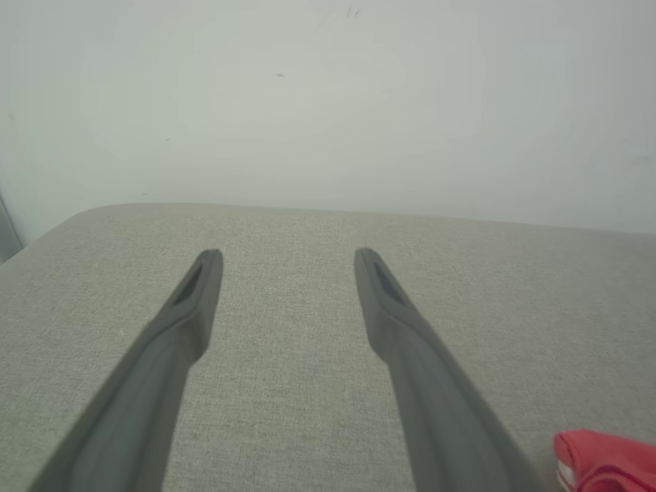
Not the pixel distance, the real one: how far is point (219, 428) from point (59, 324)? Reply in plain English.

The distance from point (219, 428) to point (59, 324) is 17.4 centimetres.

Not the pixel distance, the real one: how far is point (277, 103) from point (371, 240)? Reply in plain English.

The distance from point (277, 103) to point (371, 240) is 31.2 centimetres.

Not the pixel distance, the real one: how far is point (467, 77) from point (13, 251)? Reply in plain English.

The distance from point (467, 77) to point (13, 251) is 100.5 centimetres.

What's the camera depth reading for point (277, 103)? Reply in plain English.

From the lens, point (277, 103) is about 55.2 centimetres away.

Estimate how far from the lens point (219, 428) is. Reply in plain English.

The range from the camera to point (219, 428) is 20.2 centimetres.

